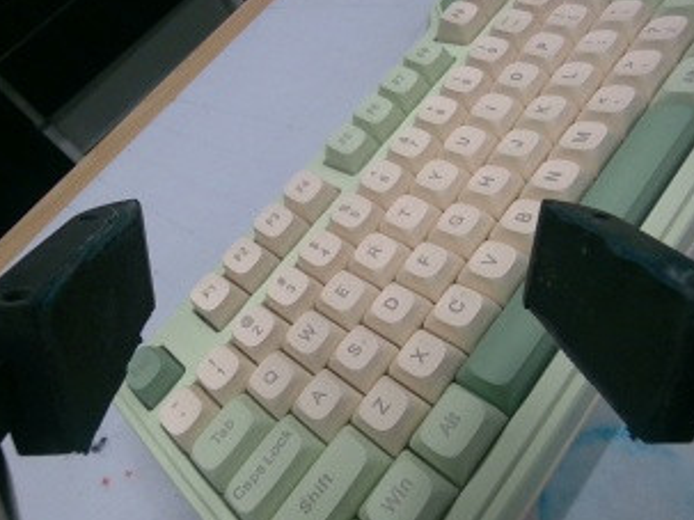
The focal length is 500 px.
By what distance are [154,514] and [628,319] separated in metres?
0.181

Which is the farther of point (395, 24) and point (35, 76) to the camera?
point (35, 76)

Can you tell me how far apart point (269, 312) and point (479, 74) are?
0.130 m

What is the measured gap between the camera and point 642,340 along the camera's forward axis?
77 mm

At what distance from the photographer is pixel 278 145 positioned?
0.980ft

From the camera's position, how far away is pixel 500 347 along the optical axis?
14.3cm

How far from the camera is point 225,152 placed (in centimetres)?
31.8

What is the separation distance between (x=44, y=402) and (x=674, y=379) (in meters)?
0.089

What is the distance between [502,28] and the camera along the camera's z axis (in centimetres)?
21.8

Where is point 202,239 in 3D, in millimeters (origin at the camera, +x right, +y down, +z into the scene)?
(-82, -12, 274)

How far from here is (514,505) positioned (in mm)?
131

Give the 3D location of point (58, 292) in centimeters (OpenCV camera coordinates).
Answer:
(-4.1, 0.5, 6.8)

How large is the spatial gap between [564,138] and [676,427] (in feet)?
0.410

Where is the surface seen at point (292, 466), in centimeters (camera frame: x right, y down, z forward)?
(-1.6, 6.1, 14.4)

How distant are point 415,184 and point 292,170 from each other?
0.108 meters

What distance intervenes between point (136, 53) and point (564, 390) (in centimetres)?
166.6

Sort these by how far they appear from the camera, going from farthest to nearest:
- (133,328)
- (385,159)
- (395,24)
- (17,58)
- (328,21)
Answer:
1. (17,58)
2. (328,21)
3. (395,24)
4. (385,159)
5. (133,328)

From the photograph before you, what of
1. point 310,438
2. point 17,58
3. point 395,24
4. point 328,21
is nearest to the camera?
point 310,438

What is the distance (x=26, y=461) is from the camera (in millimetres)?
226

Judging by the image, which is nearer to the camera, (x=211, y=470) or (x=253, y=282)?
(x=211, y=470)

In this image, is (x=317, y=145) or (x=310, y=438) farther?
(x=317, y=145)

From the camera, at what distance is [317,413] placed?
5.89 inches

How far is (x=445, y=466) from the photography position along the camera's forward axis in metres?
0.132
